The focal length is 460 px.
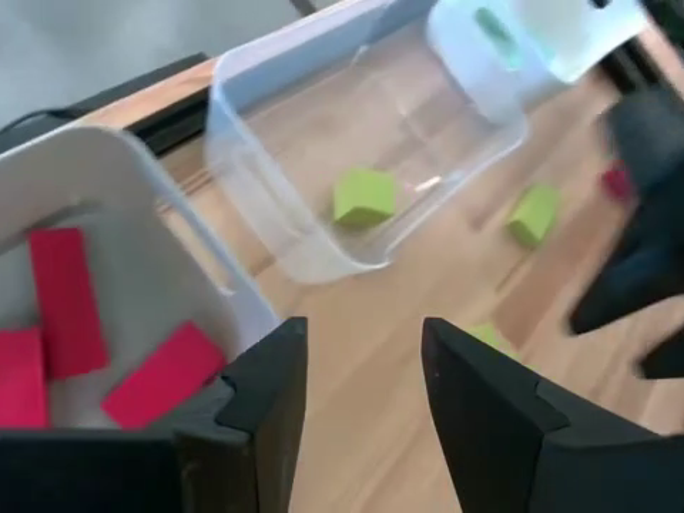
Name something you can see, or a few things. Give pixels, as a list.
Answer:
- clear bin [298, 143]

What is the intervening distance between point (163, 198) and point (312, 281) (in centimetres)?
11.4

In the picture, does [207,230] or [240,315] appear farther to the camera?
[240,315]

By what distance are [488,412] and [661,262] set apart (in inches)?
6.04

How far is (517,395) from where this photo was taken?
0.070 m

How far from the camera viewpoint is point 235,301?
0.223 meters

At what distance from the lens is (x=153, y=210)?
8.93 inches

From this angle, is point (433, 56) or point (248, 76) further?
point (433, 56)

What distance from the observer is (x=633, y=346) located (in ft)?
1.415

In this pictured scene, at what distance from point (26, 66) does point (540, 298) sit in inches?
48.10

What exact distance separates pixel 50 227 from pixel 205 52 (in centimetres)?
119.3

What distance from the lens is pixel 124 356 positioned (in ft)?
0.790

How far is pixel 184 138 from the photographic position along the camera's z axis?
0.940 ft

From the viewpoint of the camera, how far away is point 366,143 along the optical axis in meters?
0.358

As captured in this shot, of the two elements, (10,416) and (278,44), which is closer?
(10,416)

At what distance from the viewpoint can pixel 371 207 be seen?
0.304 m

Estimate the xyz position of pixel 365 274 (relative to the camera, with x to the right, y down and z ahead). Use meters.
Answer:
(0.016, 0.012, 0.324)

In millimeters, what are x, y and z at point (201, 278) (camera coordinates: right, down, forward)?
(-72, 11, 235)
